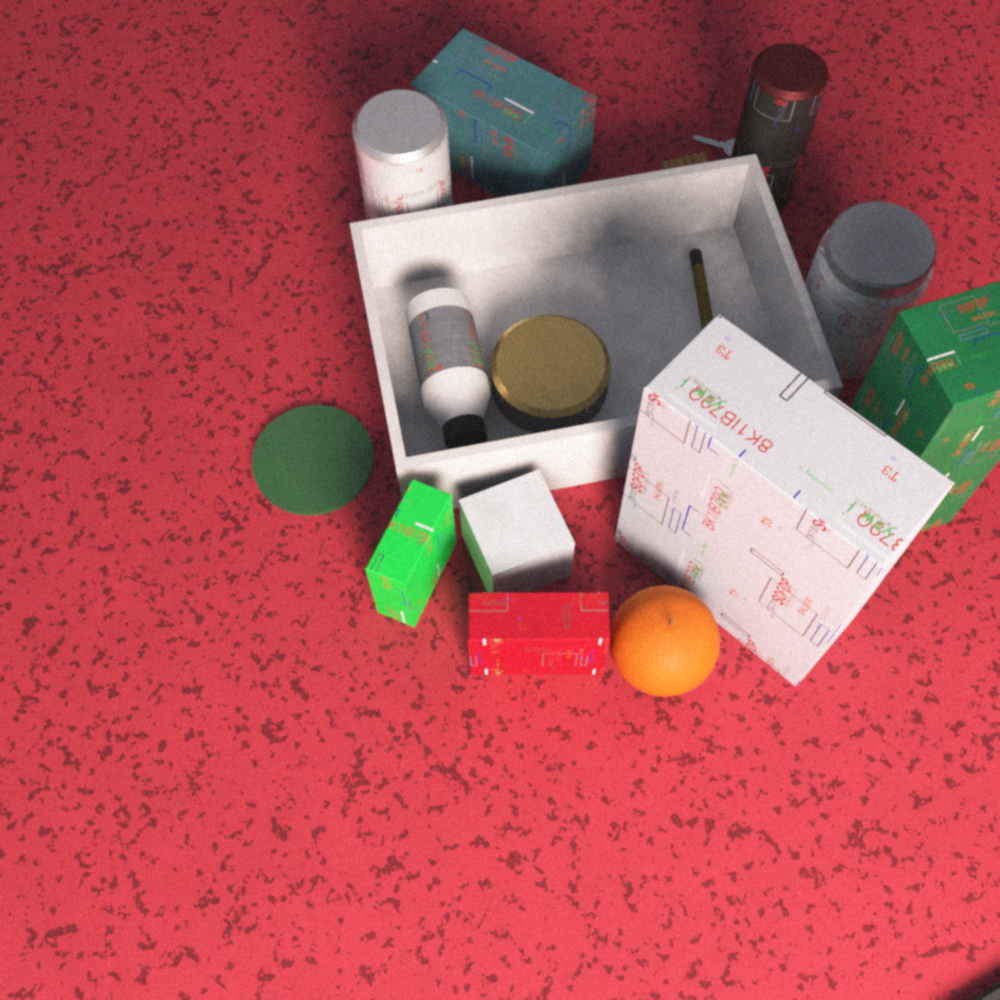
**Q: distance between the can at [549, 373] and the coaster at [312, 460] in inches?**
7.0 inches

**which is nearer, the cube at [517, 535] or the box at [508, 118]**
the cube

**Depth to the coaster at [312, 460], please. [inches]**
34.5 inches

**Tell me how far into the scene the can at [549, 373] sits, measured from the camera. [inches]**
34.1 inches

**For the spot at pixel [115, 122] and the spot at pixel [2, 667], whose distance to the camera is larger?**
the spot at pixel [115, 122]

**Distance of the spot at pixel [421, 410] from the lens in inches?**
35.2 inches

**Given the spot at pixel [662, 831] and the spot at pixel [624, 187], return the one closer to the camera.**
the spot at pixel [662, 831]

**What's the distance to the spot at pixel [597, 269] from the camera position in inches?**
37.2 inches

